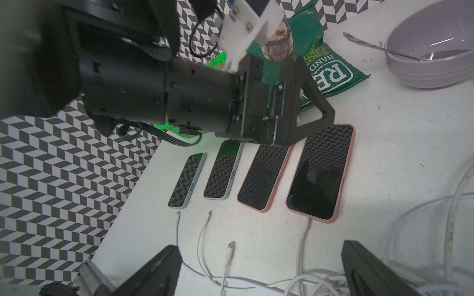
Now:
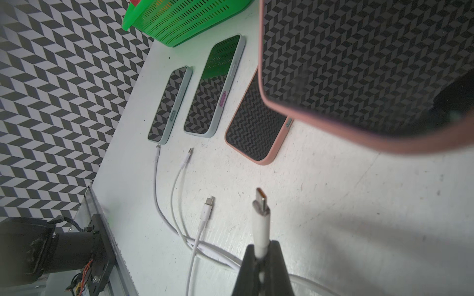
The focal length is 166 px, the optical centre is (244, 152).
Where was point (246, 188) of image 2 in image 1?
[254, 228]
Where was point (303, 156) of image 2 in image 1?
[285, 204]
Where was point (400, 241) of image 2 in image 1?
[332, 238]
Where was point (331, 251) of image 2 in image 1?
[305, 252]
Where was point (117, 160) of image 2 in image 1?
[129, 229]
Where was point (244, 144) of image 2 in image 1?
[250, 201]
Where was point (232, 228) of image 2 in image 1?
[247, 257]
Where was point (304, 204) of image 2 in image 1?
[289, 230]
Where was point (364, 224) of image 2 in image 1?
[317, 233]
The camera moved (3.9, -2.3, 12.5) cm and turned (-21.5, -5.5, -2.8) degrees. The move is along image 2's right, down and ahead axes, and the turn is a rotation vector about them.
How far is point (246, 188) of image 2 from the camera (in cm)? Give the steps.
Same point in image 1: (254, 228)
Lens distortion: small, but non-square pixels can throw off triangulation
Depth ≈ 17.0 cm
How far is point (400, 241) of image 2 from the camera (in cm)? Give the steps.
Same point in image 1: (332, 238)
Lens distortion: small, but non-square pixels can throw off triangulation
Depth ≈ 9.4 cm
